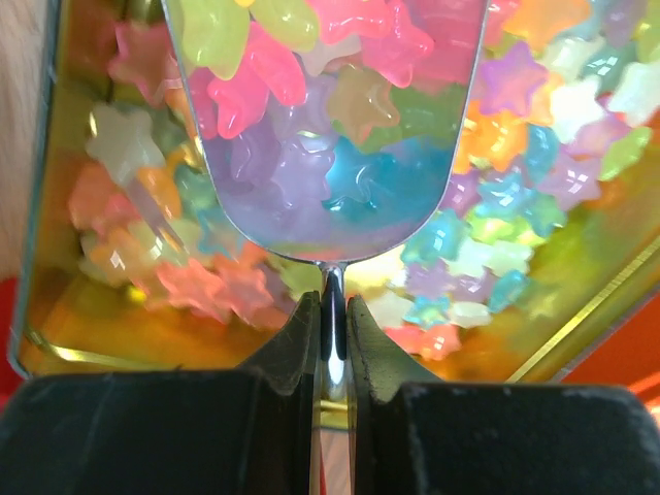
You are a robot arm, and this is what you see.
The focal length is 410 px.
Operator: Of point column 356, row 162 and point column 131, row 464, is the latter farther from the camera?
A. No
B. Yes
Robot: A
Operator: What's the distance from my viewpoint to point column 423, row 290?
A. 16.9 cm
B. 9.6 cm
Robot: A
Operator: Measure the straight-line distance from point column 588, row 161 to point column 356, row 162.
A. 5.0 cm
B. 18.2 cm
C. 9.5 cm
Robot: C
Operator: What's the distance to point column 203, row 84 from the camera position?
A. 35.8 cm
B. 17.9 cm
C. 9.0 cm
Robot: C
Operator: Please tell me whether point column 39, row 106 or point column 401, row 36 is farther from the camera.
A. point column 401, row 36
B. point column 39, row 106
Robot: B
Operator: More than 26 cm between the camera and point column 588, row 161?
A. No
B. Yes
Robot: A
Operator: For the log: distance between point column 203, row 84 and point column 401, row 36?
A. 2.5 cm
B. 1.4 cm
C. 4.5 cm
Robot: C
